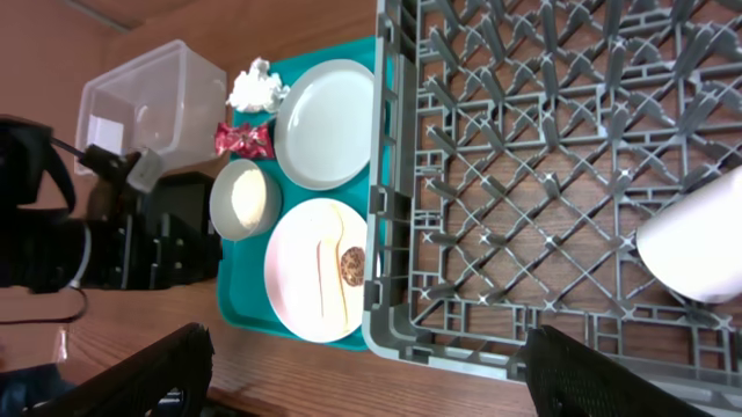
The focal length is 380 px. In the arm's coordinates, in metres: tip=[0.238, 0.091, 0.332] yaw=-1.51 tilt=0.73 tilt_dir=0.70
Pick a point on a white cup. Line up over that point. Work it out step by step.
White cup: at (696, 238)
Where the gripper would land: (521, 280)
Gap right in the picture ~ 0.124 m
Gap up in the picture ~ 0.037 m
Picture right, in the arm's axes = (cos(yaw), sin(yaw)) = (cos(-1.51), sin(-1.51)) = (0.061, -0.998)
Picture up, in the arm's axes = (-sin(yaw), cos(yaw)) = (0.998, 0.061)
Move = gap right * picture right + gap up * picture up = 0.124 * (0.061, -0.998) + 0.037 * (0.998, 0.061) = (0.044, -0.121) m
Goal = tip + move = (0.238, 0.091) + (0.044, -0.121) = (0.282, -0.030) m
Length of the move = sqrt(0.044**2 + (-0.121)**2) = 0.129 m
Lined up already (within 0.02 m)? 0.129 >= 0.02, so no
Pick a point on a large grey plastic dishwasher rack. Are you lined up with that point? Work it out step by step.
Large grey plastic dishwasher rack: at (557, 139)
Where the gripper would land: (521, 280)
Gap right in the picture ~ 0.042 m
Gap up in the picture ~ 0.141 m
Picture right, in the arm's axes = (cos(yaw), sin(yaw)) = (cos(-1.51), sin(-1.51)) = (0.061, -0.998)
Picture up, in the arm's axes = (-sin(yaw), cos(yaw)) = (0.998, 0.061)
Move = gap right * picture right + gap up * picture up = 0.042 * (0.061, -0.998) + 0.141 * (0.998, 0.061) = (0.143, -0.033) m
Goal = tip + move = (0.238, 0.091) + (0.143, -0.033) = (0.381, 0.058) m
Length of the move = sqrt(0.143**2 + (-0.033)**2) = 0.147 m
Lined up (within 0.02 m)? 0.147 >= 0.02, so no
